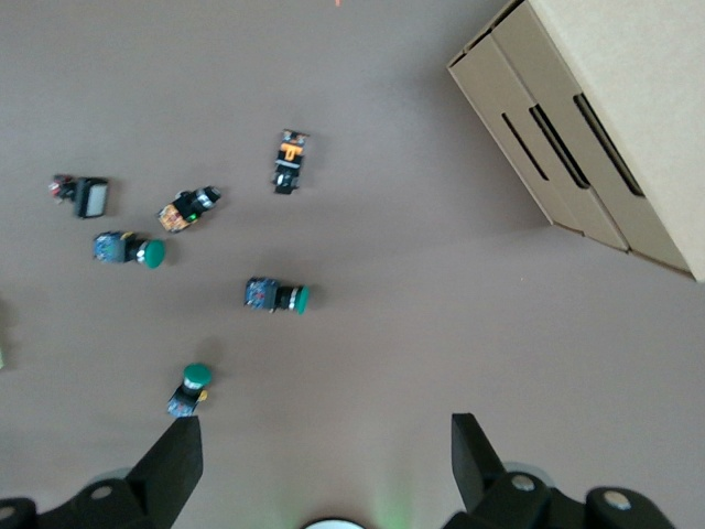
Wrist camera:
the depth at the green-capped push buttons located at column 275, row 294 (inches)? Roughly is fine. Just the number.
22
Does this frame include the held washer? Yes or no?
No.
